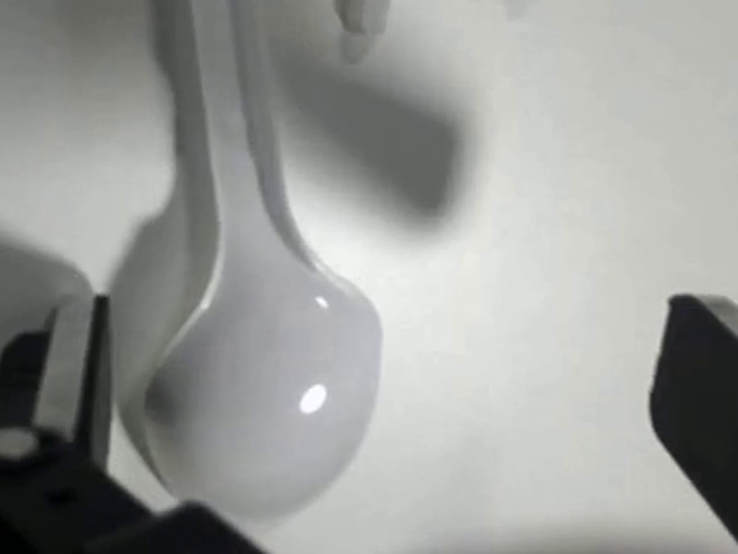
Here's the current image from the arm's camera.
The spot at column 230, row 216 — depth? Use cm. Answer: 16.0 cm
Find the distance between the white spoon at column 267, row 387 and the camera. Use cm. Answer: 17.7 cm
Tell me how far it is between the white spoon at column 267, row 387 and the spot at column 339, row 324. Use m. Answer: 0.015 m
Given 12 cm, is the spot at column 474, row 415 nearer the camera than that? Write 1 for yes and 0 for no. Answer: 0
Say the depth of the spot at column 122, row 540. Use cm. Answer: 9.4 cm
